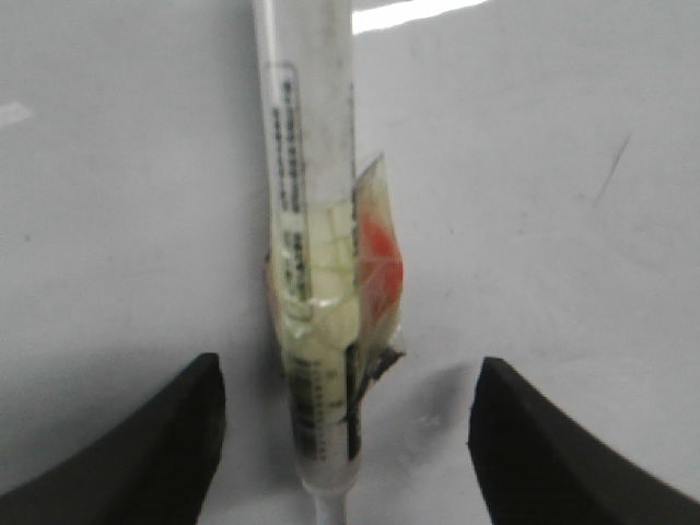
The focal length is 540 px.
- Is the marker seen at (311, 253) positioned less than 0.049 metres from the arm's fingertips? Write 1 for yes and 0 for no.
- 1
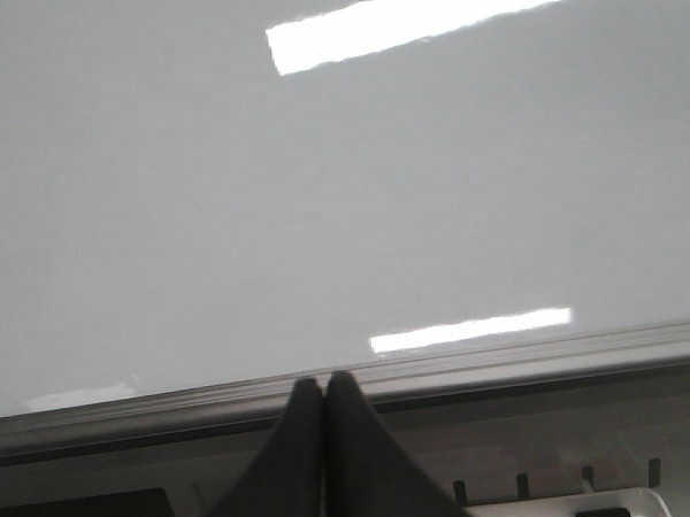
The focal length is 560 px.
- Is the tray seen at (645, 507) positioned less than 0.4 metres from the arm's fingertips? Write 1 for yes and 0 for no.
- 1
